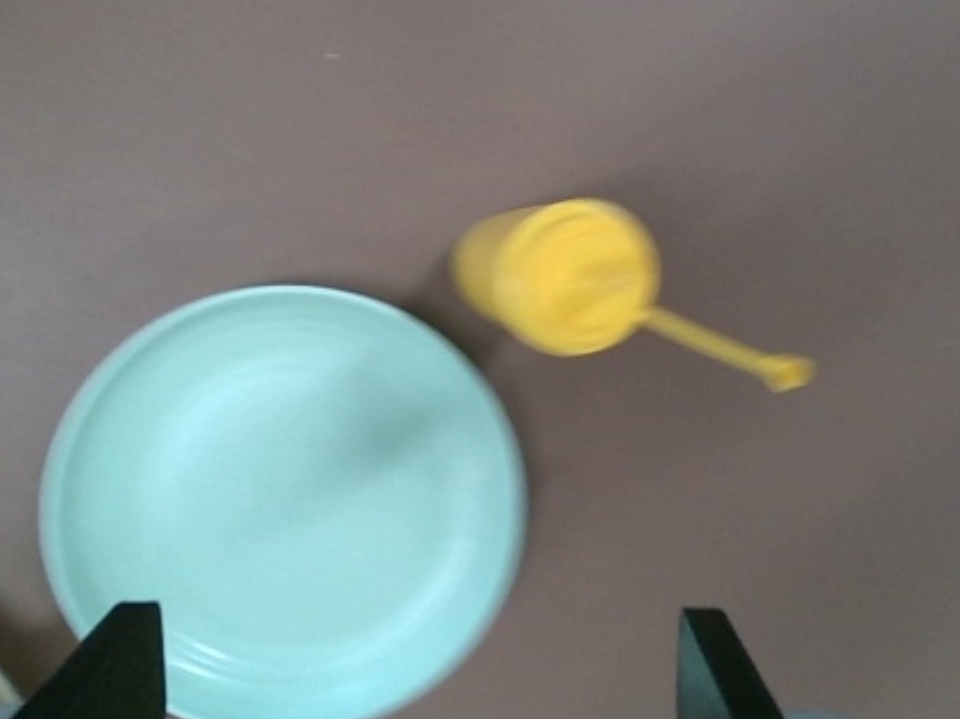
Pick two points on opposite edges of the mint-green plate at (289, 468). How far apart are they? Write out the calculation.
Physical size ≈ 20.2 cm
Opposite edges: (111, 357), (462, 658)
Apparent size = sqrt((462 - 111)^2 + (658 - 357)^2) = 462 px
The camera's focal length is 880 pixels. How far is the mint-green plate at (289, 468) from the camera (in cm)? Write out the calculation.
Depth = focal length * physical size / apparent size = 880 * 20.2 / 462 = 38.5 cm
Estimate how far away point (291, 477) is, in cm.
39.6
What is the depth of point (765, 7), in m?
0.418
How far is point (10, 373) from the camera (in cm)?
37.8
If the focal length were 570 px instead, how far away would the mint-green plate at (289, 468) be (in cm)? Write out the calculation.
Depth = focal length * physical size / apparent size = 570 * 20.2 / 462 = 24.9 cm
